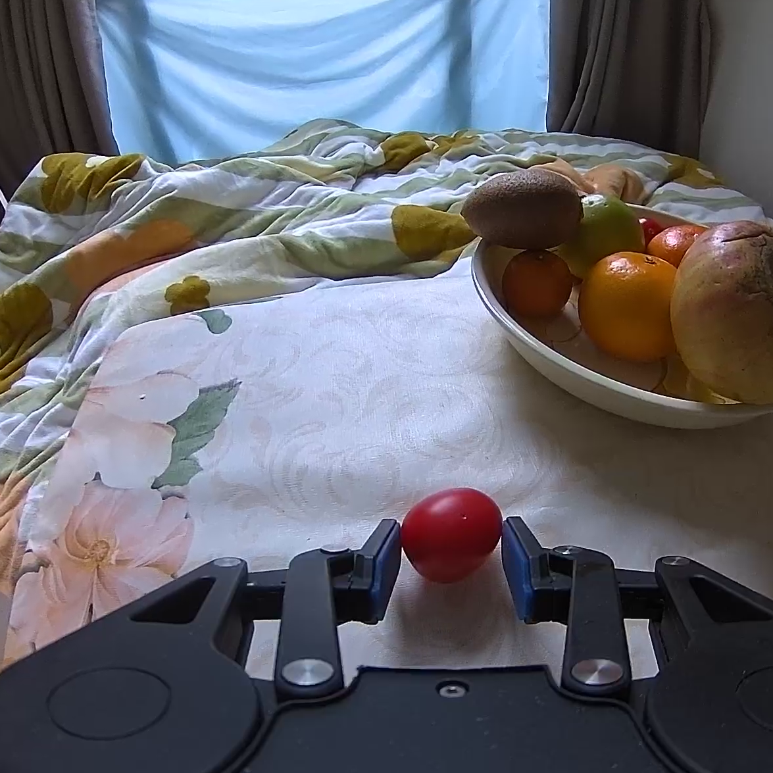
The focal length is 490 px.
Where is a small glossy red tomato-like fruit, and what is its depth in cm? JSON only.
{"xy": [450, 534], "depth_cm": 14.0}
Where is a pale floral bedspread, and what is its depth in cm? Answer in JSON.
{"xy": [334, 407], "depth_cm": 21.8}
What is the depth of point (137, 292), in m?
0.55
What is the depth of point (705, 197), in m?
0.81
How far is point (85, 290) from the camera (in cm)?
59.7
